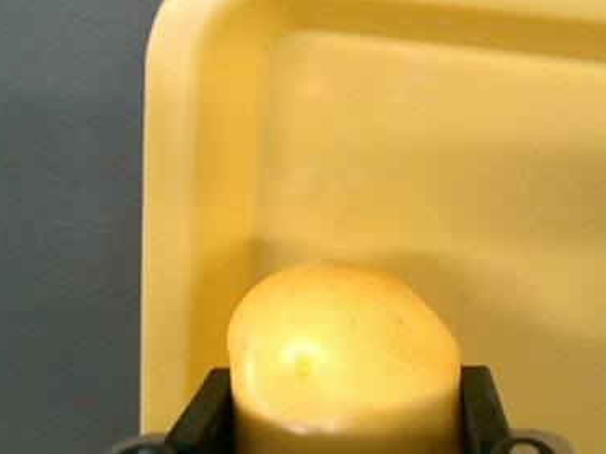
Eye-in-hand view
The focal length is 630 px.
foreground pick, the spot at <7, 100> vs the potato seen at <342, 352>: The potato seen at <342, 352>
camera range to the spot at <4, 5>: 201 mm
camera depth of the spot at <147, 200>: 177 mm
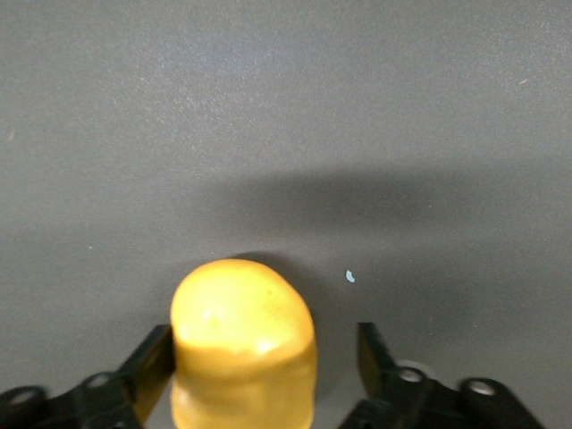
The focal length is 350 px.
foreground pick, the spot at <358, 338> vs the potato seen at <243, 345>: The potato seen at <243, 345>
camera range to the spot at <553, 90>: 156 mm
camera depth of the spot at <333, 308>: 176 mm
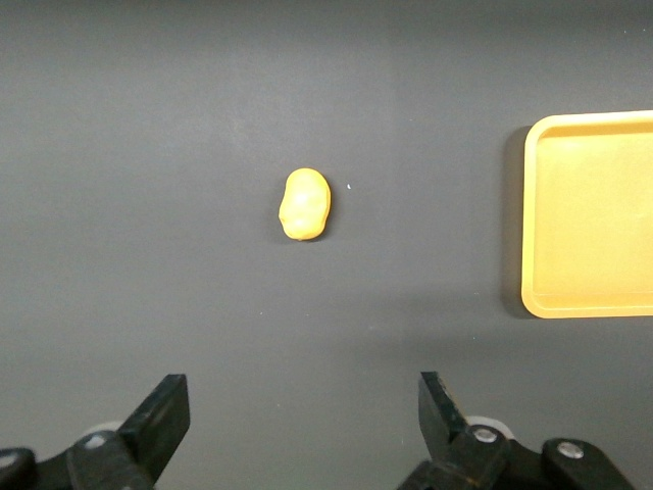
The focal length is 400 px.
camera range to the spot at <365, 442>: 597 mm
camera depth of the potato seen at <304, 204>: 506 mm
